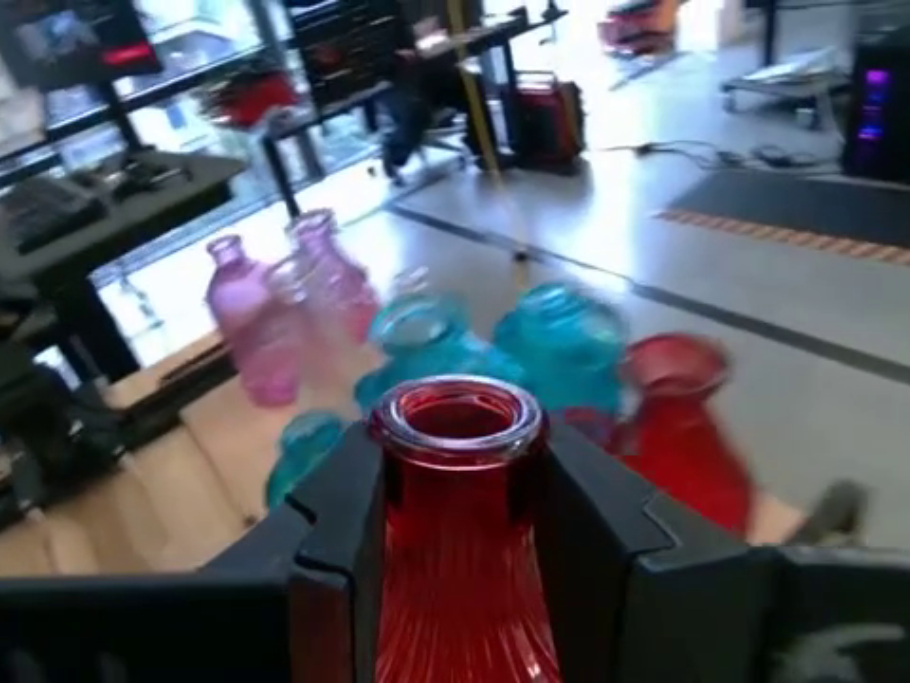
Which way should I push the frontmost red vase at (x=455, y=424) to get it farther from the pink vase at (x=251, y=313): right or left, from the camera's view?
right
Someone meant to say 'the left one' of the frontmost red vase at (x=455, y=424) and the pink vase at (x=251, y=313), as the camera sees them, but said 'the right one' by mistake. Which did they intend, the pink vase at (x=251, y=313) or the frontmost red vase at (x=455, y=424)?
the pink vase
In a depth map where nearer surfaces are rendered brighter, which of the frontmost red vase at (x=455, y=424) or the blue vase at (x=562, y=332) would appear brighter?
the frontmost red vase
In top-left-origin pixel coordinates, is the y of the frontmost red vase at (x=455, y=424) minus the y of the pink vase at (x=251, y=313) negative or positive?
positive
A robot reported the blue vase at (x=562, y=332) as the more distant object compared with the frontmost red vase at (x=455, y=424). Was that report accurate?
yes
